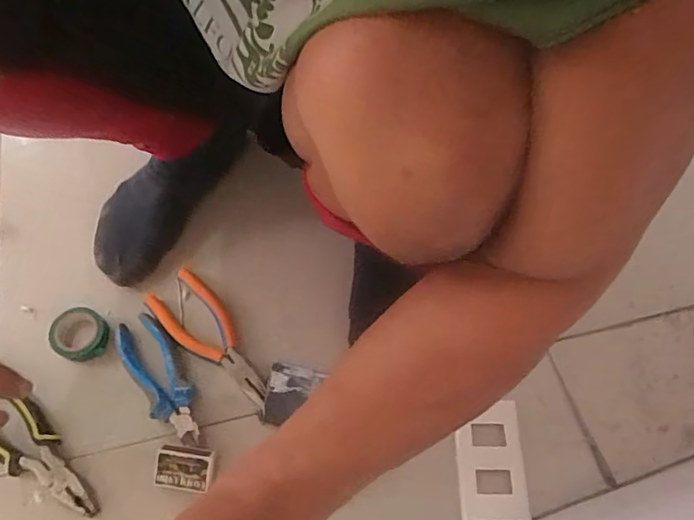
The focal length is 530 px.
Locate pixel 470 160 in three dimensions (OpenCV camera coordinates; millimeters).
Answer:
(54, -43, 228)

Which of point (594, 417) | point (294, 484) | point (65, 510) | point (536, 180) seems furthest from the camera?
point (594, 417)

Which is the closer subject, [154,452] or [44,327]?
[154,452]

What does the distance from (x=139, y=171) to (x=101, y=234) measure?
0.09m

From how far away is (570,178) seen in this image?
24.0 centimetres

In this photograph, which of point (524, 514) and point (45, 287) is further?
point (45, 287)

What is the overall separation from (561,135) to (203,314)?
0.47m

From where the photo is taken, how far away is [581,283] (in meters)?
0.29

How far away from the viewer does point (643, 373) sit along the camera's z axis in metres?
0.60

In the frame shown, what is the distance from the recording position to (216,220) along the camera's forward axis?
0.65 m

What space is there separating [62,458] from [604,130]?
54.9 cm

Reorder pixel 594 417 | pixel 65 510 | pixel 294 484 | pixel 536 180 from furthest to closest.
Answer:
pixel 594 417 → pixel 65 510 → pixel 294 484 → pixel 536 180

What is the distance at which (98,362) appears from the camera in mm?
575

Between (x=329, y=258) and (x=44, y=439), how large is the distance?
1.190 feet

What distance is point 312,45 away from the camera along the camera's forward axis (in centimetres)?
23.8

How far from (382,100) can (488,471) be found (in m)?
0.46

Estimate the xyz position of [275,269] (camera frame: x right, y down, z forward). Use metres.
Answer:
(-0.088, 0.012, 0.649)

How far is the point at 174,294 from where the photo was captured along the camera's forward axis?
0.61 metres

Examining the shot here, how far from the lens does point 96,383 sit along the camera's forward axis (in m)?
0.56

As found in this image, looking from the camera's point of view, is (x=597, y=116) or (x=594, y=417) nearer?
(x=597, y=116)

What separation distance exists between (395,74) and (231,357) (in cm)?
42.3

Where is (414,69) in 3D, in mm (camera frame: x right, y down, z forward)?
(27, -77, 213)

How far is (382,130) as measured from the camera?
225 mm
